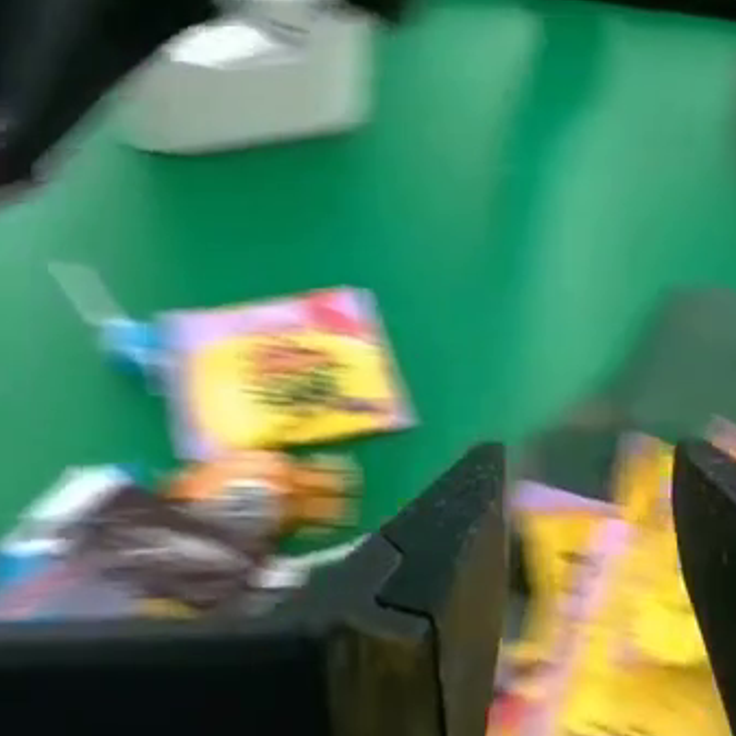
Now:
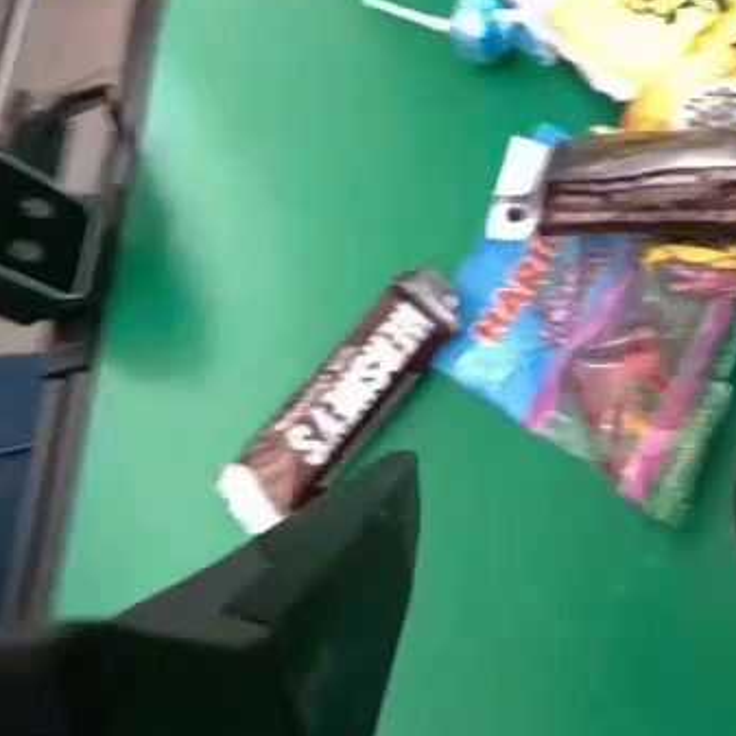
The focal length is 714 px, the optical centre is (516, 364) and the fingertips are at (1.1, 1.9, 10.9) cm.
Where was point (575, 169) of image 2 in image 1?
[111, 522]
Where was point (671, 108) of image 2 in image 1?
[215, 487]
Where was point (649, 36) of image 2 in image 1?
[246, 412]
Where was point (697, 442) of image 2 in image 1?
out of view
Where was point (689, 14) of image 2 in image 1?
[283, 410]
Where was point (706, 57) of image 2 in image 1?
[262, 459]
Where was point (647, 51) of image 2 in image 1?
[239, 423]
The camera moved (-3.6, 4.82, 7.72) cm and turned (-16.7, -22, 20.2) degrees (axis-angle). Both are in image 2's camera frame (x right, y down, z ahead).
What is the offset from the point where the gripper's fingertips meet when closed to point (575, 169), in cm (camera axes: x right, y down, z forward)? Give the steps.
Same point in image 1: (111, 522)
Lens distortion: small
With the camera's turn undone = (111, 522) rotated by (16.7, 22, -20.2) degrees = (458, 374)
Parallax in y = 374 − 169 = 205 px
Pixels from centre = 374 − 364 = 10 px
Depth = (focal length × move down − pixels from centre × move ahead) / parallax = (714 × 4.82 − 10 × 7.72) / 205 = (3441.48 − 77.2) / 205 = 3364.28 / 205 = 16.4 cm
Right of the camera = (x − centre x) × depth / focal length = (575 − 516) × 16.4 / 714 = 1.4 cm
Down from the camera = (y − centre y) × depth / focal length = (169 − 364) × 16.4 / 714 = -4.5 cm
Offset = (right, down, depth) − fingertips = (1.4, -4.5, 16.4) − (1.1, 1.9, 10.9) = (0.3, -6.4, 5.5) cm
Between the fingers? no
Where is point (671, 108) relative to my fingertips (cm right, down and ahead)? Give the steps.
Same point in image 1: (215, 487)
Lens distortion: small
With the camera's turn undone = (215, 487) rotated by (16.7, 22, -20.2) degrees = (524, 320)
Parallax in y = 320 − 108 = 212 px
Pixels from centre = 320 − 364 = -44 px
Depth = (focal length × move down − pixels from centre × move ahead) / parallax = (714 × 4.82 − (-44) × 7.72) / 212 = (3441.48 − (-339.68)) / 212 = 3781.16 / 212 = 17.8 cm
Right of the camera = (x − centre x) × depth / focal length = (671 − 516) × 17.8 / 714 = 3.9 cm
Down from the camera = (y − centre y) × depth / focal length = (108 − 364) × 17.8 / 714 = -6.4 cm
Offset = (right, down, depth) − fingertips = (3.9, -6.4, 17.8) − (1.1, 1.9, 10.9) = (2.8, -8.3, 6.9) cm
Between the fingers? no
